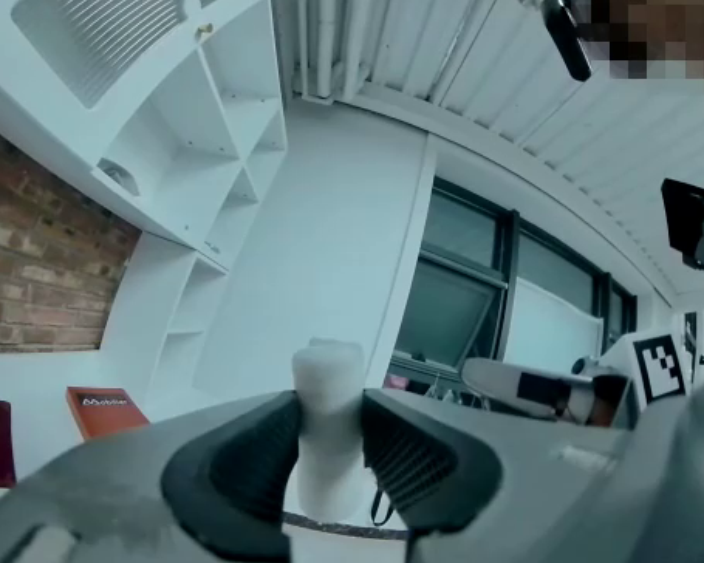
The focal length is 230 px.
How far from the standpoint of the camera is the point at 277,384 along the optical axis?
1071 millimetres

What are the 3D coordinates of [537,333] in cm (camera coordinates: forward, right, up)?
(175.1, 160.0, -45.2)

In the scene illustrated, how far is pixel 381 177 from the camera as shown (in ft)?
4.548

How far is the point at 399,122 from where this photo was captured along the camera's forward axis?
1511mm

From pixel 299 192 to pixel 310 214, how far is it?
0.154 m

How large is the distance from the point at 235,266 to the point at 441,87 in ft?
5.815

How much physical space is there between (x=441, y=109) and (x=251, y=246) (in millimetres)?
1658

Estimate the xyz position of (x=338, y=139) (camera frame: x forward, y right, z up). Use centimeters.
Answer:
(138.4, -7.4, 93.2)

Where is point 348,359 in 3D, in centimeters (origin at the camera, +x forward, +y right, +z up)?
(10.3, -0.1, -3.5)

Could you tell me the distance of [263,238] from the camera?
3.848 ft

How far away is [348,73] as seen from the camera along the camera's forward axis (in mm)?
1027

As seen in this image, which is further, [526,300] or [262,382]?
[526,300]

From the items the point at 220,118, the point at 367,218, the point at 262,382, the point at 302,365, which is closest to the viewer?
the point at 302,365

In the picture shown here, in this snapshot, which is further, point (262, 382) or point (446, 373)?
point (446, 373)

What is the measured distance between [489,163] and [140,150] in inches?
80.54

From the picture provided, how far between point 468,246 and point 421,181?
75.8 cm

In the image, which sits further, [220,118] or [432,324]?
[432,324]

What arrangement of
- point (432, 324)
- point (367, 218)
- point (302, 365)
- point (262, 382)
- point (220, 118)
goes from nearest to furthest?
point (302, 365) < point (220, 118) < point (262, 382) < point (367, 218) < point (432, 324)

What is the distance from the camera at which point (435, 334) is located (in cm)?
172.0

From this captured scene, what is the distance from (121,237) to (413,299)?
1685 millimetres

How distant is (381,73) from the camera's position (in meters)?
1.314

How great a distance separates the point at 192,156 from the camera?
0.592 m

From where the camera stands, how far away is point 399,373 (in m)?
1.453
